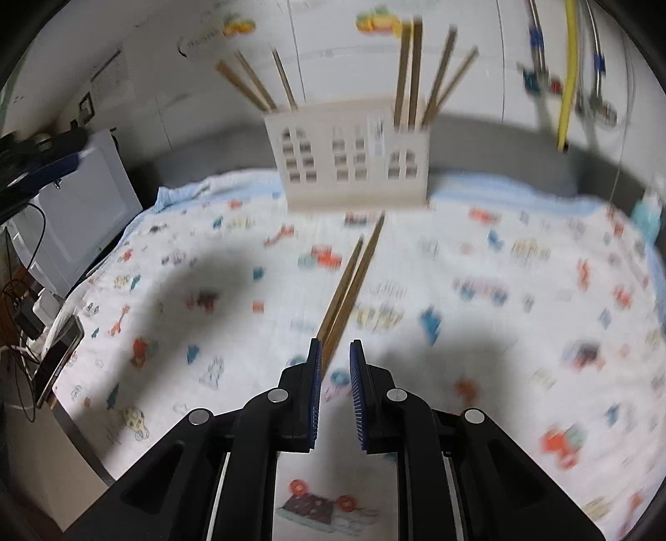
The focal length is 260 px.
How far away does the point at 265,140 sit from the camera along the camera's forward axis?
381 mm

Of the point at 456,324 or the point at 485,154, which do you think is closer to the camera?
the point at 456,324

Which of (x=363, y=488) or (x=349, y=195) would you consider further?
(x=349, y=195)

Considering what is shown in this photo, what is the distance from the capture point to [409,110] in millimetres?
214

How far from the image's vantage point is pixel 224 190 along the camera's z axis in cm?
42.8

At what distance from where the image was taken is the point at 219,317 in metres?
0.225

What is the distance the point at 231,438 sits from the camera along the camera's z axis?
0.211ft

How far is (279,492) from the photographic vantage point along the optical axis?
0.383ft

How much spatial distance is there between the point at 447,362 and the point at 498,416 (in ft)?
0.187

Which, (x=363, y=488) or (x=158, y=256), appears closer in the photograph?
(x=363, y=488)

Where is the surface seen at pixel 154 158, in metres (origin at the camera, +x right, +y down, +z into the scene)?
(-0.408, -0.287, 0.432)

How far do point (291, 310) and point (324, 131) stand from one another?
196 mm

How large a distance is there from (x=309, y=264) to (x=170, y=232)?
0.939 ft

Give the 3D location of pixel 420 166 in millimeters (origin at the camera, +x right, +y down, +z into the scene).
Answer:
(106, -140, 271)

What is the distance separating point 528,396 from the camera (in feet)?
0.429

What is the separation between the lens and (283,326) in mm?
210

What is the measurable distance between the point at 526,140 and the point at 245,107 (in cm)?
48.8

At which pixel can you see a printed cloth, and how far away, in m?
(478,257), 0.234 m
